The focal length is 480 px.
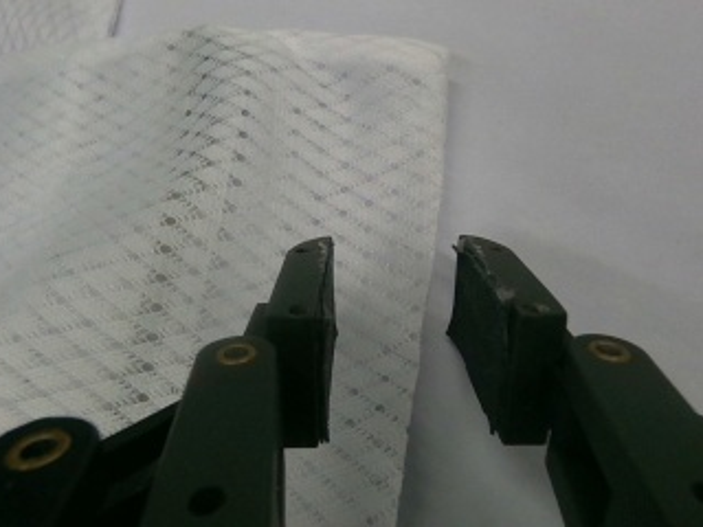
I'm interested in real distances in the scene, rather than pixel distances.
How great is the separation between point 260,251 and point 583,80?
0.098 m

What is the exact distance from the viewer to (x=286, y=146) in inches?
5.49

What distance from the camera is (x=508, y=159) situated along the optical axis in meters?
0.122

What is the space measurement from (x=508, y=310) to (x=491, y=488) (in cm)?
4.7

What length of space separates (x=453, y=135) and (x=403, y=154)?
0.015 metres

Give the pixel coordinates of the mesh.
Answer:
(121, 198)

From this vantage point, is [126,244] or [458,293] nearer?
[458,293]

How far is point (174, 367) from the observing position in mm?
118

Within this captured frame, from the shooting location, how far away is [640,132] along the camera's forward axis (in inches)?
4.56

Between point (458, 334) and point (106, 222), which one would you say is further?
point (106, 222)

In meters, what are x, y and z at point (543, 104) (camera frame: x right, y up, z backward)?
(0.052, 0.043, -0.125)

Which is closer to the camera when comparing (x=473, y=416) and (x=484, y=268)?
(x=484, y=268)

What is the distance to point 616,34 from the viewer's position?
0.127 metres

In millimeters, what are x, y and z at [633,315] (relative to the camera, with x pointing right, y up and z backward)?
(62, -11, -102)

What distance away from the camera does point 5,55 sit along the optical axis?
18.4 cm

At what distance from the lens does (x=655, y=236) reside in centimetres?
10.7

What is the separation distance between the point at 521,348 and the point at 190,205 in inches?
4.01

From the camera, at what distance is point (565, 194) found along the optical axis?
0.115m
